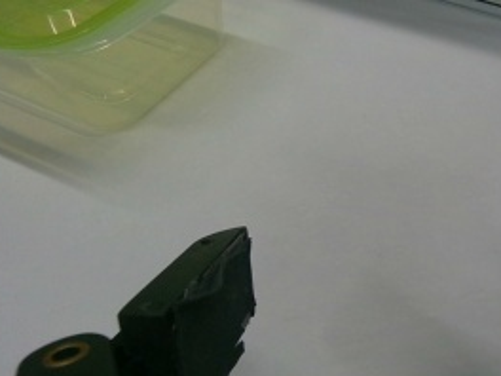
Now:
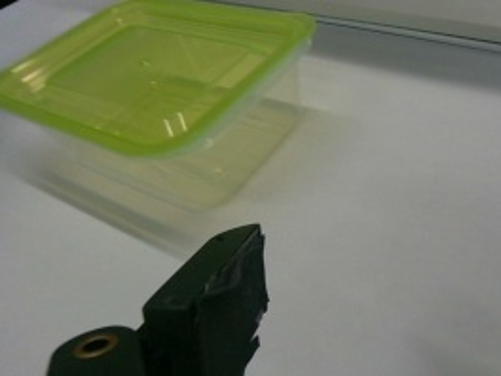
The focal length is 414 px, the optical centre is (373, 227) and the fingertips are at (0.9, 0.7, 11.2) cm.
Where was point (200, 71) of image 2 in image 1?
out of view
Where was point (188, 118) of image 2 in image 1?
[79, 15]
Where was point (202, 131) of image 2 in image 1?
[95, 29]
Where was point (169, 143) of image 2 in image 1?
[53, 38]
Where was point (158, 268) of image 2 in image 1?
[47, 197]
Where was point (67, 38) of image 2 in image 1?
out of view
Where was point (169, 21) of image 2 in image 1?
out of view
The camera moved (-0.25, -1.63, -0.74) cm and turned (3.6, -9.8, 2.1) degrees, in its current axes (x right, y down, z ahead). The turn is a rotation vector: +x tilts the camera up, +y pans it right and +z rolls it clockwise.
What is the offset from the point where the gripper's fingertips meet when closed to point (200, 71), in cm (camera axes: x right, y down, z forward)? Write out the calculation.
Same point in image 1: out of view, so can't triangulate
Depth by eye ≈ 22.9 cm
Right of the camera = (x − centre x) × depth ÷ focal length = (200 − 373) × 22.9 ÷ 414 = -9.6 cm
Down from the camera = (y − centre y) × depth ÷ focal length = (71 − 227) × 22.9 ÷ 414 = -8.6 cm
Offset = (right, down, depth) − fingertips = (-9.6, -8.6, 22.9) − (0.9, 0.7, 11.2) = (-10.5, -9.3, 11.7) cm
Is that point where the fingertips would close? no
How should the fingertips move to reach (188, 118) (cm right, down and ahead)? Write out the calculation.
Same point in image 1: (79, 15)
Lens distortion: small
With the camera's turn undone = (79, 15) rotated by (-3.6, 9.8, -2.1) degrees = (175, 73)
Parallax in y = 73 − 118 = -45 px
Pixels from centre = 73 − 227 = -154 px
Depth = (focal length × move down − pixels from centre × move ahead) ÷ parallax = (414 × (-1.63) − (-154) × (-0.74)) ÷ (-45) = (-674.82 − 113.96) ÷ (-45) = -788.78 ÷ (-45) = 17.5 cm
Right of the camera = (x − centre x) × depth ÷ focal length = (188 − 373) × 17.5 ÷ 414 = -7.8 cm
Down from the camera = (y − centre y) × depth ÷ focal length = (118 − 227) × 17.5 ÷ 414 = -4.6 cm
Offset = (right, down, depth) − fingertips = (-7.8, -4.6, 17.5) − (0.9, 0.7, 11.2) = (-8.7, -5.3, 6.3) cm
Is that point where the fingertips would close? no
